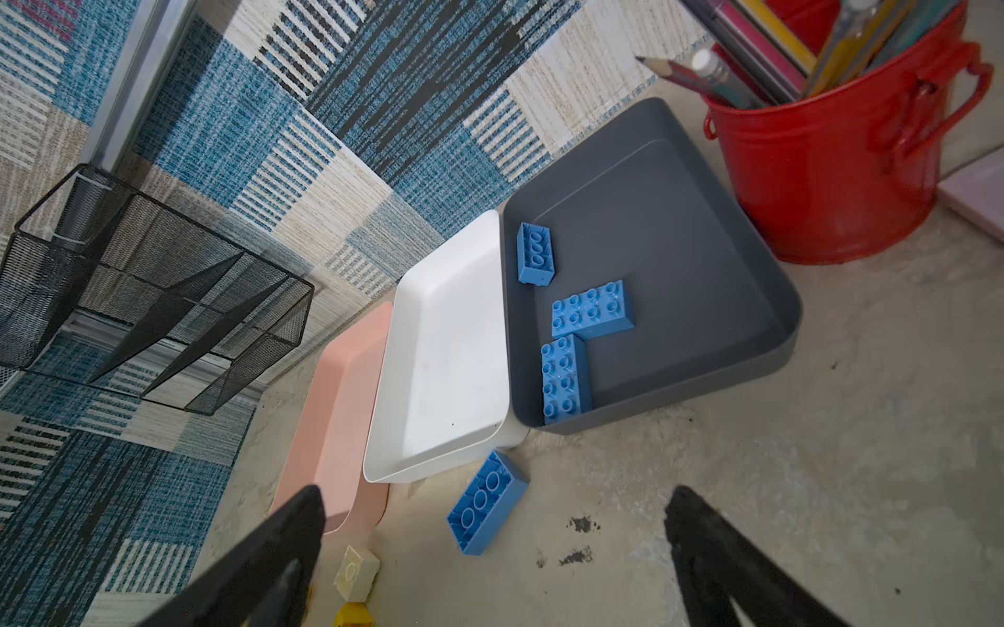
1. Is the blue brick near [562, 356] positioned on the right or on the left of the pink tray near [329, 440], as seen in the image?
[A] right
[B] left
[A]
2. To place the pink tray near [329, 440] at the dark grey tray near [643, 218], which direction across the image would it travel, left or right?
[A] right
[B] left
[A]
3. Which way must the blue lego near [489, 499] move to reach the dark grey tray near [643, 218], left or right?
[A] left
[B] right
[B]
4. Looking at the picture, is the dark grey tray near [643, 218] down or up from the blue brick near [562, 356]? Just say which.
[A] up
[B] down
[A]
